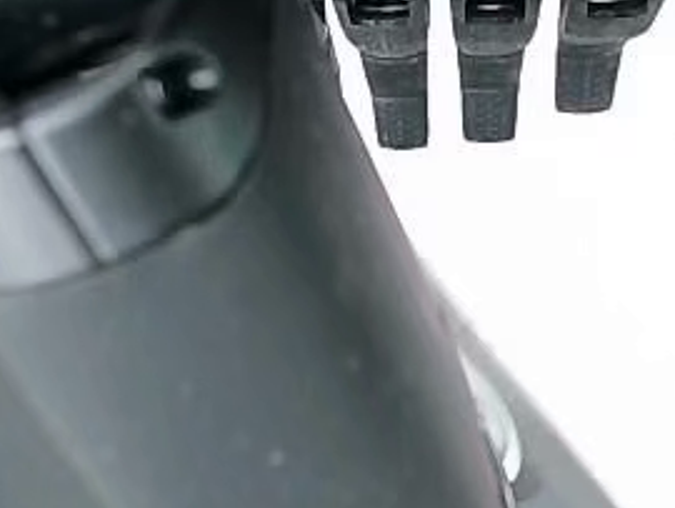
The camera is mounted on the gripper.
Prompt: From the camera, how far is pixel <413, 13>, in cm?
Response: 11.9 centimetres

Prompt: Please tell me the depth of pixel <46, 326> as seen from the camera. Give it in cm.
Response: 6.1 centimetres

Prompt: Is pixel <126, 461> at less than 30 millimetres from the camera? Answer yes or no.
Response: No

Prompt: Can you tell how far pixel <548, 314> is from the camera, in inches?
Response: 22.3 inches

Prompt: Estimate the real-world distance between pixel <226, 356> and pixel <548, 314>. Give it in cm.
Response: 53.2 centimetres

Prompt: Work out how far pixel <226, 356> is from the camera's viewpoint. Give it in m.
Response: 0.064 metres

